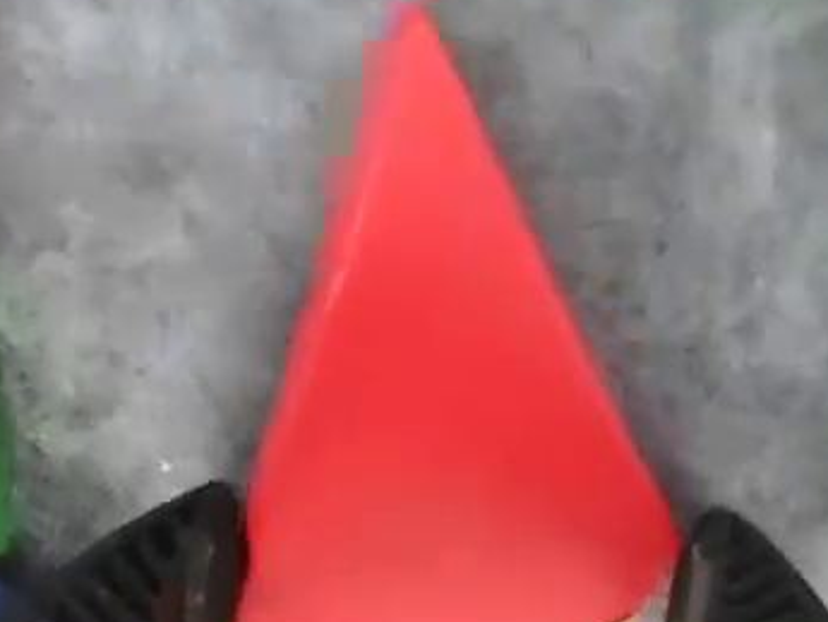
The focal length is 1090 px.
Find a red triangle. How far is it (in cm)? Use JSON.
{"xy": [459, 515], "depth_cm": 11.0}
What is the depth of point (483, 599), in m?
0.115
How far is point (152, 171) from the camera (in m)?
0.106
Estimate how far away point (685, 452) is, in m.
0.116
